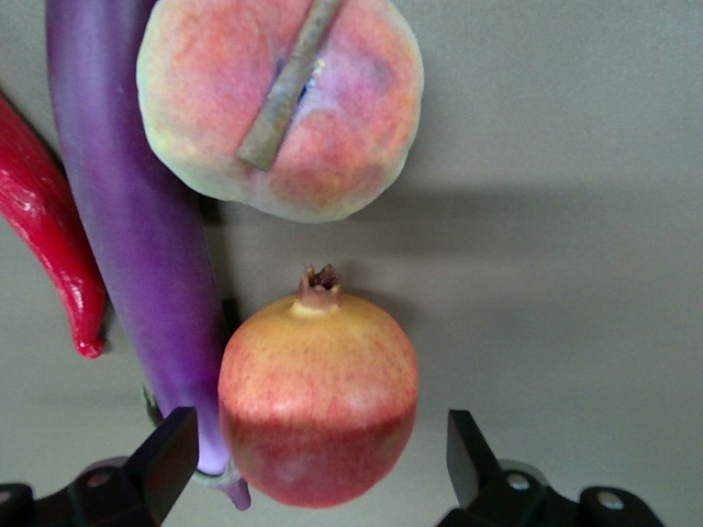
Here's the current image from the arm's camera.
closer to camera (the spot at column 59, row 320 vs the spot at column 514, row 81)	spot at column 514, row 81
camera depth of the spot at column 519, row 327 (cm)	19.5
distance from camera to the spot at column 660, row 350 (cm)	19.7
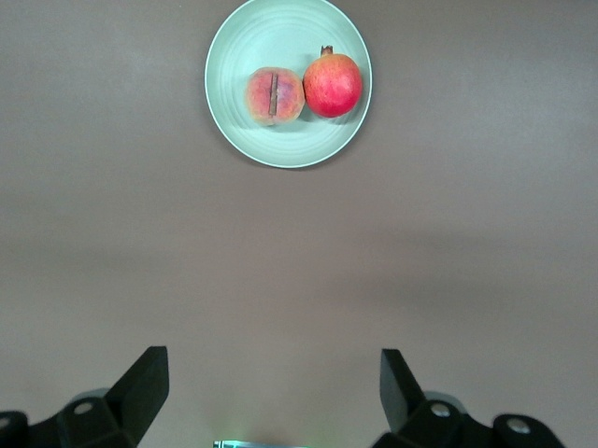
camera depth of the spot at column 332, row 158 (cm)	53.6
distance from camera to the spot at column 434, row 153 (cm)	53.4
